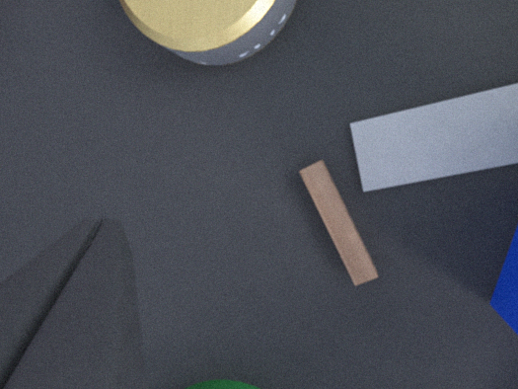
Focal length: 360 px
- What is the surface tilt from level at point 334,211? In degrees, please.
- 0 degrees
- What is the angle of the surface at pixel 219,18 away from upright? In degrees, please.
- 90 degrees
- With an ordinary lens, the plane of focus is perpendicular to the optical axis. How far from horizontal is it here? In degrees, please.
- 16 degrees
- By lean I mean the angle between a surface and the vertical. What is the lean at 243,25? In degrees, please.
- 45 degrees
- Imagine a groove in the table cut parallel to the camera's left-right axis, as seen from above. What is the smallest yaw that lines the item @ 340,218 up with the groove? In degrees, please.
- 63 degrees
